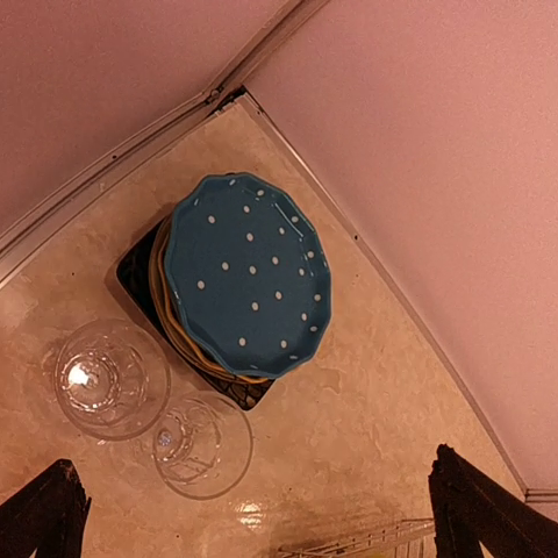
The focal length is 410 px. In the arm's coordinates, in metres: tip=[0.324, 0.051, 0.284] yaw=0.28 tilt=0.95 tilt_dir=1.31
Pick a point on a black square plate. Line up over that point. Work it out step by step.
Black square plate: at (135, 270)
Spot straight below the gripper: (66, 427)
Error right in the image ≈ 0.049 m
Error up in the image ≈ 0.141 m
Image right, in the arm's axes = (cos(yaw), sin(yaw)) = (cos(0.28), sin(0.28)) = (0.961, 0.276)
Image up, in the arm's axes = (-sin(yaw), cos(yaw)) = (-0.276, 0.961)
Move = error right × image right + error up × image up = 0.049 × (0.961, 0.276) + 0.141 × (-0.276, 0.961) = (0.008, 0.149) m
Target = tip + move = (0.324, 0.051) + (0.008, 0.149) = (0.332, 0.200) m
Distance to move = √(0.008² + 0.149²) = 0.149 m
Lined up to begin with (within 0.02 m)? 0.149 ≥ 0.02, so no
